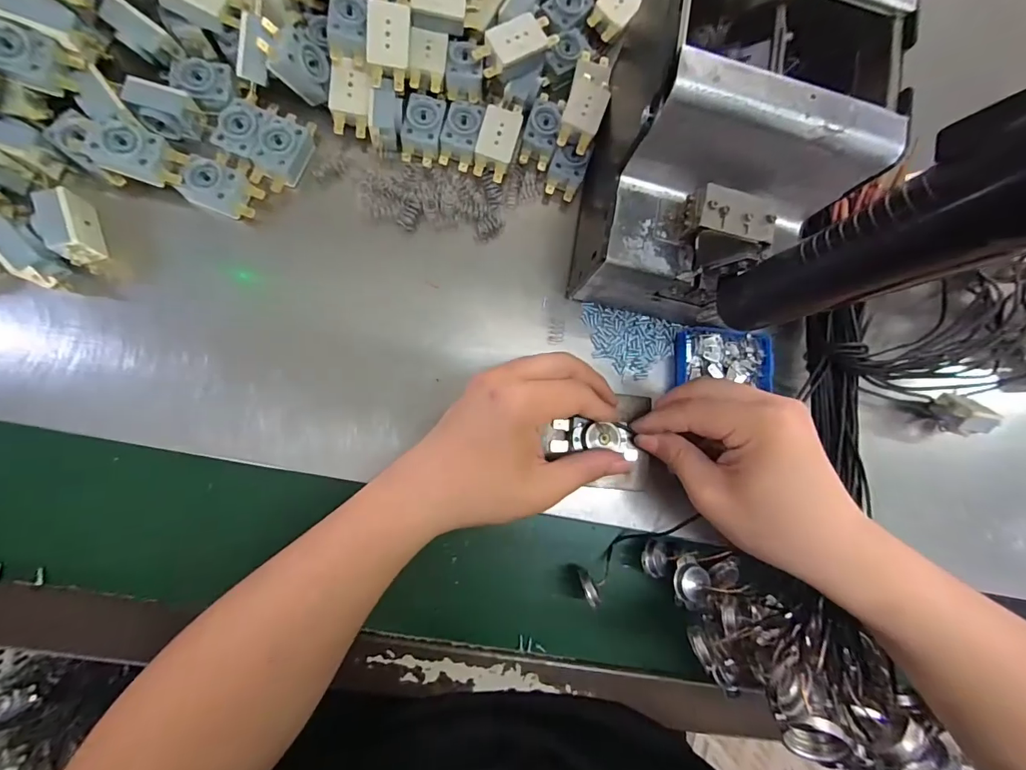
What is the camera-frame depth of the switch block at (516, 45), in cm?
31.2
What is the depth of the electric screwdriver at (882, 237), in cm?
15.6
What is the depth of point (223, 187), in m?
0.284
